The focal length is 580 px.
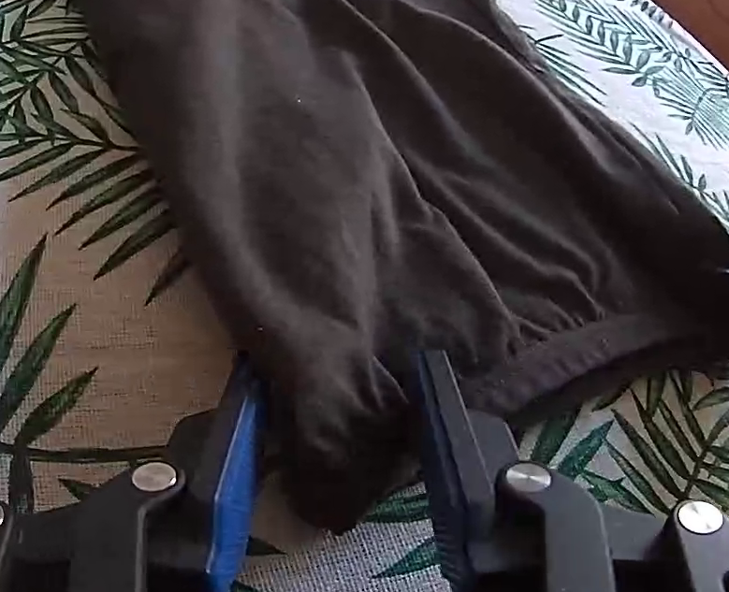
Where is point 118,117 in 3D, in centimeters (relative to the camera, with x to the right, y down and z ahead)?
(-8.0, -5.7, 17.0)

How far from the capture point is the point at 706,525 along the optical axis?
0.225 ft

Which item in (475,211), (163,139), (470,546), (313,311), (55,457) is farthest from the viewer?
(475,211)

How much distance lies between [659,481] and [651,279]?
0.230 feet

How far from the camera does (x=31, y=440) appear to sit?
0.108 meters

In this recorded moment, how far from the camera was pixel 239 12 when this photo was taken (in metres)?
0.187

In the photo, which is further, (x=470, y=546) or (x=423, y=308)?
(x=423, y=308)

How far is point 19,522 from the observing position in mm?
67

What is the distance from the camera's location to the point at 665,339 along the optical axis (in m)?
0.167

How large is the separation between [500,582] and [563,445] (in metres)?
0.087

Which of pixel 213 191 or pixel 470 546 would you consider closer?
pixel 470 546

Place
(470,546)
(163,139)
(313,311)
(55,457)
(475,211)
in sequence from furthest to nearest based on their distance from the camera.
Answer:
(475,211)
(163,139)
(313,311)
(55,457)
(470,546)

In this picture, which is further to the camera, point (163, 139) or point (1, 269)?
point (163, 139)

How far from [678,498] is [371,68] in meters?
0.177

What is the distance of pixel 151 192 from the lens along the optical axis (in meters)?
0.157

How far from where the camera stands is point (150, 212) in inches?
5.99

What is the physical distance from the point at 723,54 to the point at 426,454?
1476 millimetres

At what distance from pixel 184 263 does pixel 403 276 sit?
57mm

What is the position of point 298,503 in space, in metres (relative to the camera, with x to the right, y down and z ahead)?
(-0.014, 0.045, 0.118)

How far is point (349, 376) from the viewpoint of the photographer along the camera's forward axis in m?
0.122

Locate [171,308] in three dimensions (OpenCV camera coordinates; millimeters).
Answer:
(-47, 4, 138)

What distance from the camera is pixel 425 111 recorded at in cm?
19.1
